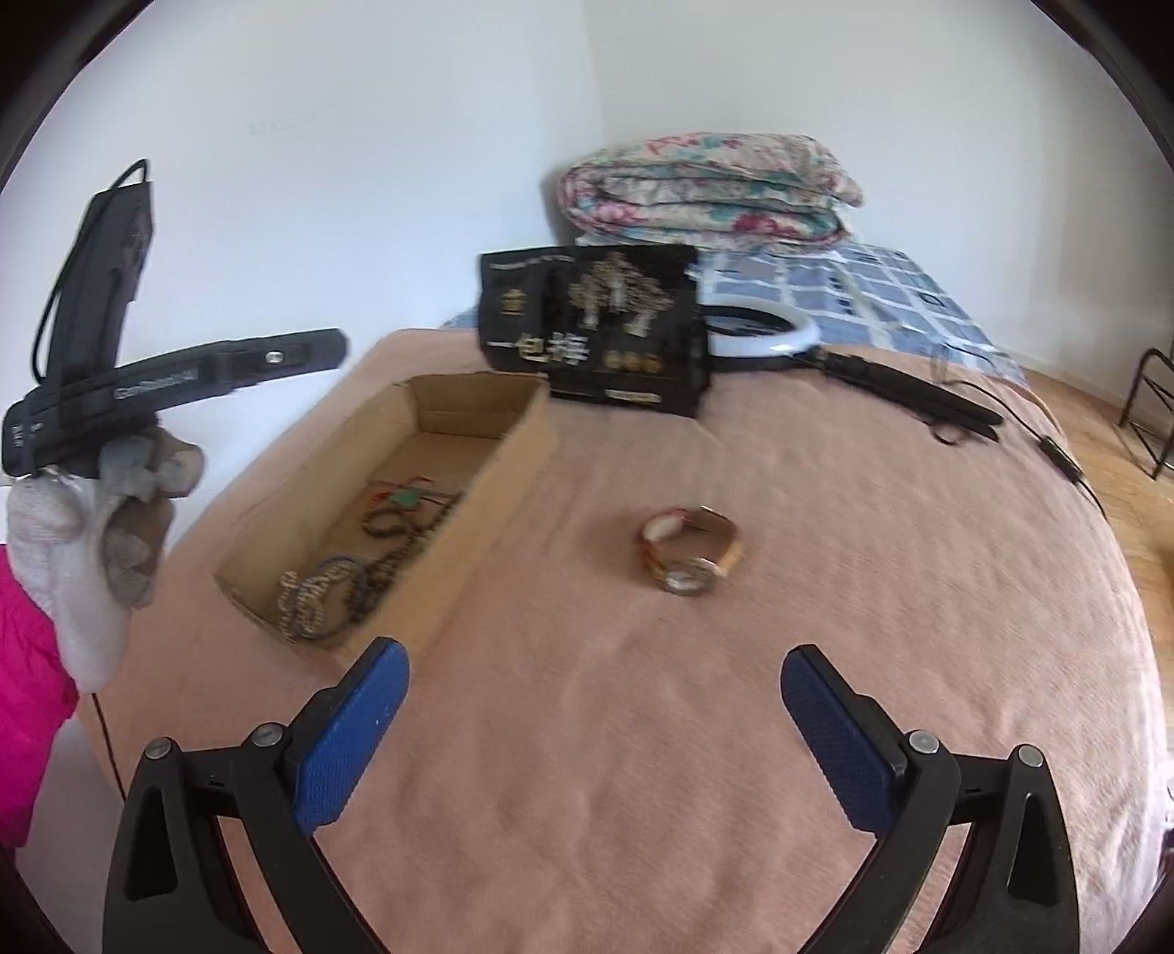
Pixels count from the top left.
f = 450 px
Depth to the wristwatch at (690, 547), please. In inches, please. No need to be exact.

11 inches

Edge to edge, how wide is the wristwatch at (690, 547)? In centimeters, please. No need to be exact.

6 centimeters

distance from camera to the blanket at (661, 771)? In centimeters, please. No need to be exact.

18 centimeters

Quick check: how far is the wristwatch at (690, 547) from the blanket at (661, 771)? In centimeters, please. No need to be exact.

14 centimeters

